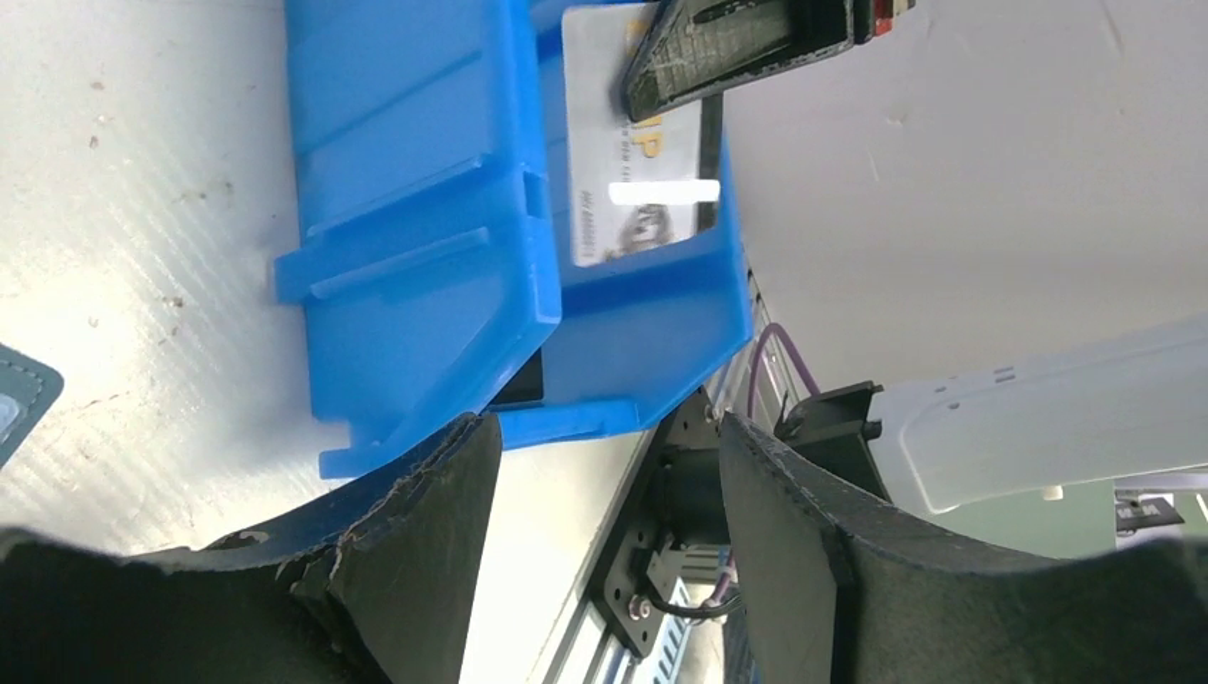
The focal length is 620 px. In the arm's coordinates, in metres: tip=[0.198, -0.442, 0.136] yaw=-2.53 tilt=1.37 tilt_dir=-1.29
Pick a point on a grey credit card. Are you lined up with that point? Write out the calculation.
Grey credit card: at (32, 384)
Where the gripper would land, going straight down: (312, 455)
Offset right in the image ≈ -0.078 m
Offset up in the image ≈ 0.007 m
Image right, in the arm's axes = (cos(yaw), sin(yaw)) = (cos(-2.53), sin(-2.53)) = (-0.819, -0.574)
Image up, in the arm's axes = (-sin(yaw), cos(yaw)) = (0.574, -0.819)
Move = offset right × image right + offset up × image up = -0.078 × (-0.819, -0.574) + 0.007 × (0.574, -0.819) = (0.068, 0.039) m
Goal = tip + move = (0.198, -0.442) + (0.068, 0.039) = (0.266, -0.403) m
Distance to move = √(0.068² + 0.039²) = 0.078 m
Lined up (within 0.02 m)? 0.078 ≥ 0.02, so no
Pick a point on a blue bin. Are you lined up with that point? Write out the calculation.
Blue bin: at (433, 278)
Where the gripper would land, going straight down: (312, 455)
Offset right in the image ≈ -0.021 m, ignoring height (the point only appears right of the landing spot because of the viewpoint)
Offset up in the image ≈ 0.040 m
Image right, in the arm's axes = (cos(yaw), sin(yaw)) = (cos(-2.53), sin(-2.53)) = (-0.819, -0.574)
Image up, in the arm's axes = (-sin(yaw), cos(yaw)) = (0.574, -0.819)
Move = offset right × image right + offset up × image up = -0.021 × (-0.819, -0.574) + 0.040 × (0.574, -0.819) = (0.040, -0.021) m
Goal = tip + move = (0.198, -0.442) + (0.040, -0.021) = (0.238, -0.463) m
Distance to move = √(0.040² + (-0.021)²) = 0.045 m
Lined up (within 0.02 m)? 0.045 ≥ 0.02, so no
